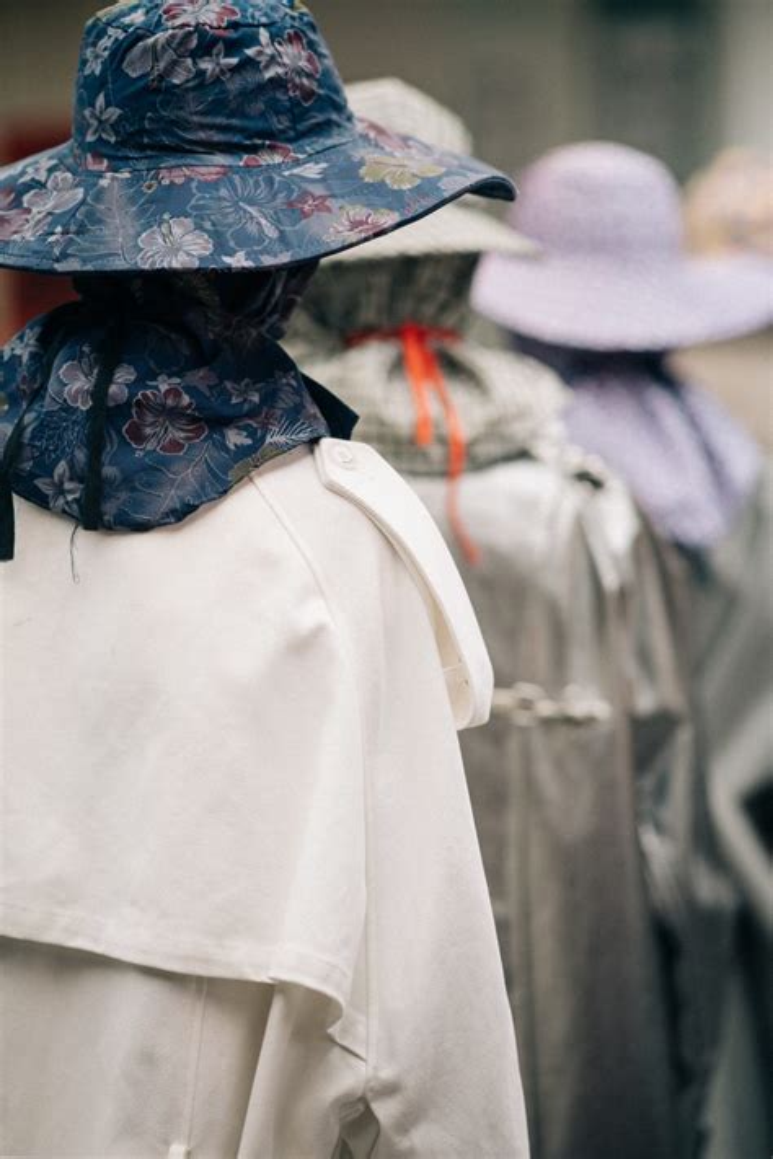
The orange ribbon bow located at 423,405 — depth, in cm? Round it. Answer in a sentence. The depth of the orange ribbon bow located at 423,405 is 177 cm.
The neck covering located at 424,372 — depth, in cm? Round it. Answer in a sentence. The depth of the neck covering located at 424,372 is 180 cm.
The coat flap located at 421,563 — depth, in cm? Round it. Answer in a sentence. The depth of the coat flap located at 421,563 is 133 cm.
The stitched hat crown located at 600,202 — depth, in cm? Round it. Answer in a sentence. The depth of the stitched hat crown located at 600,202 is 220 cm.
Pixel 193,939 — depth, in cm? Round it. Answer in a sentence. The depth of pixel 193,939 is 130 cm.
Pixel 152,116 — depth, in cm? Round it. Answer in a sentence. The depth of pixel 152,116 is 132 cm.
